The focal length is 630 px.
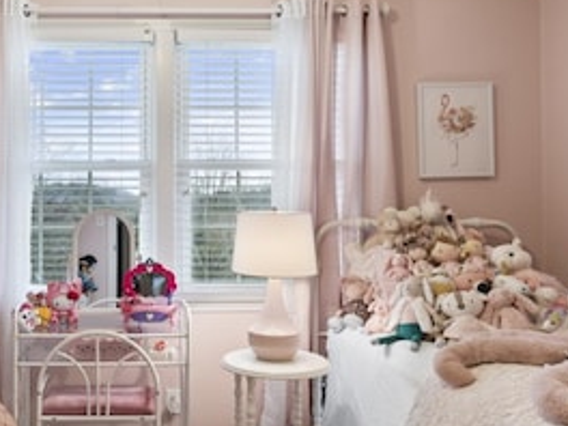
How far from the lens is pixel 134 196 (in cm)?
321

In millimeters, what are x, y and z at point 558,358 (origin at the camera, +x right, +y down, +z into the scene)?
(792, 438, 2100)

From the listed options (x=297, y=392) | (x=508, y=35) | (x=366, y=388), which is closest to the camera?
(x=366, y=388)

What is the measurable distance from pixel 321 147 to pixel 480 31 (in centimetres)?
109

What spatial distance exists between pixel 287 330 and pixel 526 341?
0.89 metres

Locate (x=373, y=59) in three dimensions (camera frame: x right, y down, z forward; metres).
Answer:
(0.42, -0.77, 3.33)

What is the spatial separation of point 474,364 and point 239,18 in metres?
2.05

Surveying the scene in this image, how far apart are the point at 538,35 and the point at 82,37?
2398 millimetres

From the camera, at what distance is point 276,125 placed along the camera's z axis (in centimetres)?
326

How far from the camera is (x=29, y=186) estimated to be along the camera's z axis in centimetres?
297

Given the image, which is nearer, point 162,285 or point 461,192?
point 162,285

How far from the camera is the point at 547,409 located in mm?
1682

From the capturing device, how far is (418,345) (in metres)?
2.42

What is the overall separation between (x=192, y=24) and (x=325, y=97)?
2.54ft

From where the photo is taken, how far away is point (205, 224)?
10.8 feet

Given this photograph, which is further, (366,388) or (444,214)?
(444,214)

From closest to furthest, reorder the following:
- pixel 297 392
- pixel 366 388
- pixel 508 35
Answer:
pixel 366 388
pixel 297 392
pixel 508 35

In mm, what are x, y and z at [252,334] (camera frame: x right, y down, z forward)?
(-144, 509, 2653)

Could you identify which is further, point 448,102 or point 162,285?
point 448,102

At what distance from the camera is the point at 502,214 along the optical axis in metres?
3.65

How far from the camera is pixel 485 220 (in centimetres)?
344

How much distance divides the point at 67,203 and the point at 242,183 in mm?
920

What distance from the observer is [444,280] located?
8.70 ft
